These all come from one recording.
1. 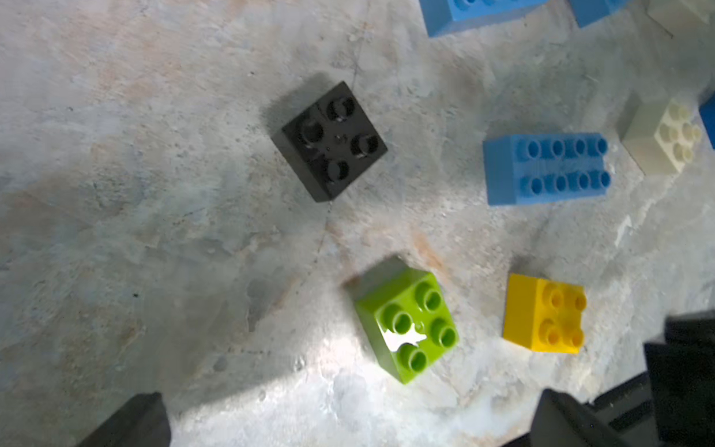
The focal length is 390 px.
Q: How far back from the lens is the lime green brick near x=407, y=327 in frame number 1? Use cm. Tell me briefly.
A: Somewhere near 15.6 cm.
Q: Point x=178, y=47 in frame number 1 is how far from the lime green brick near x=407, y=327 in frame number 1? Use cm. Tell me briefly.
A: ~13.3 cm
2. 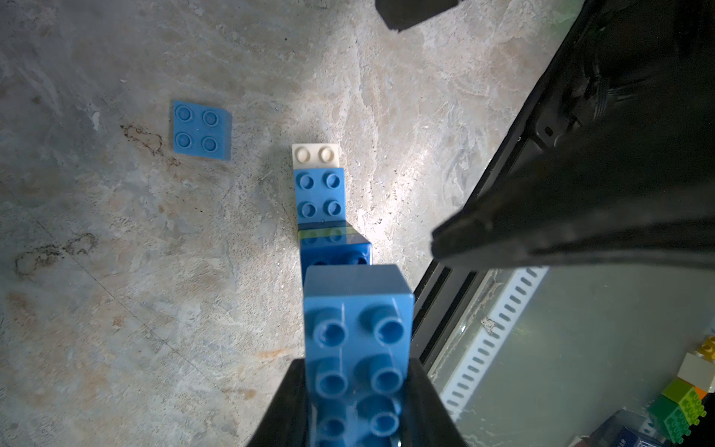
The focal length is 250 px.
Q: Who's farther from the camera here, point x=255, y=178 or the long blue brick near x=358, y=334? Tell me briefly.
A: That would be point x=255, y=178.
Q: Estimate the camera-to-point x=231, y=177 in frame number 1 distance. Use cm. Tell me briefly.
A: That's 14.9 cm.
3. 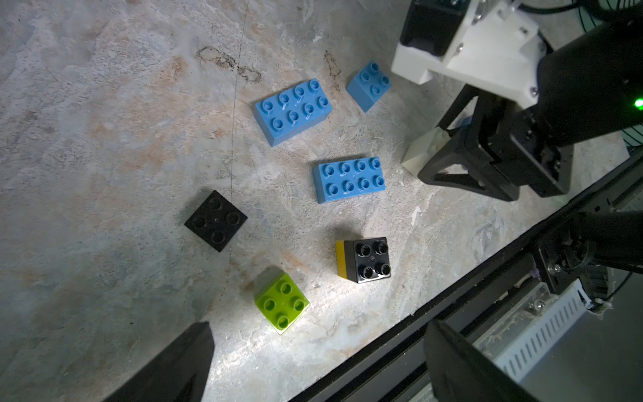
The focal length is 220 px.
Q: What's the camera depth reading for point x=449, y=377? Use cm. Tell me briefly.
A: It's about 7.9 cm away.
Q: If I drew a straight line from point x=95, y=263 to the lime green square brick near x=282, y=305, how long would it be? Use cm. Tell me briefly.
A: Best guess: 13.4 cm.
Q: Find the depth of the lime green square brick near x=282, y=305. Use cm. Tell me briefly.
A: I'd estimate 17.4 cm.
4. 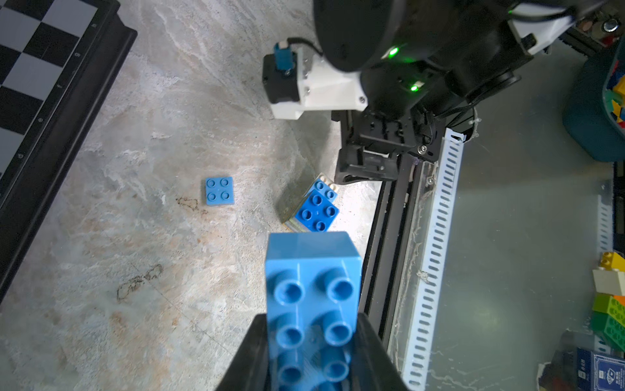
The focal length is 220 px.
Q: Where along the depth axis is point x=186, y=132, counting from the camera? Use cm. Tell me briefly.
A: Roughly 29.6 cm.
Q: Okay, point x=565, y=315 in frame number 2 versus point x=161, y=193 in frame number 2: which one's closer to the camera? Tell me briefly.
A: Point x=161, y=193 in frame number 2, I think.
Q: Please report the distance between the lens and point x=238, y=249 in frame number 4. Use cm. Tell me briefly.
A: Its depth is about 28.9 cm.
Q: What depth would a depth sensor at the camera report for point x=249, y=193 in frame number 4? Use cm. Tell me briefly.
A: About 30.2 cm.
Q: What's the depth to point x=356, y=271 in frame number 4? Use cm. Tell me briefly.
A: 6.8 cm from the camera.
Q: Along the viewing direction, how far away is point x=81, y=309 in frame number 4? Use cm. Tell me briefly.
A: Estimated at 24.5 cm.
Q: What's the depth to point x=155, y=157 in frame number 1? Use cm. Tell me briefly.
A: Somewhere near 13.8 cm.
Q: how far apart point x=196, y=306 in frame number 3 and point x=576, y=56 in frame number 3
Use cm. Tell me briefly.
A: They're about 29.6 cm apart.
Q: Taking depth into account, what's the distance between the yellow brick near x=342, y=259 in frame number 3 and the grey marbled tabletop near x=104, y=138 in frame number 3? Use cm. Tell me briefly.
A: It's about 20.6 cm.
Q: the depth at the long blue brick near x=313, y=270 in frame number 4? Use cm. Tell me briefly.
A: The depth is 6.6 cm.
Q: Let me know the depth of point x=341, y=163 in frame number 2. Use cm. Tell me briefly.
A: Close to 21.4 cm.
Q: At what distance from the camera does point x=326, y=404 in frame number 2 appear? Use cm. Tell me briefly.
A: 6.8 cm from the camera.
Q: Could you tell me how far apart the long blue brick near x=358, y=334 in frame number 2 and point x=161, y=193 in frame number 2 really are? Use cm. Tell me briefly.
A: 19.6 cm or so.
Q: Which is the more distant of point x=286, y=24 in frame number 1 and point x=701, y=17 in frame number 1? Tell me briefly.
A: Point x=701, y=17 in frame number 1.
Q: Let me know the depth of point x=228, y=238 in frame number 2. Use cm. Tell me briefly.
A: 20.5 cm, roughly.
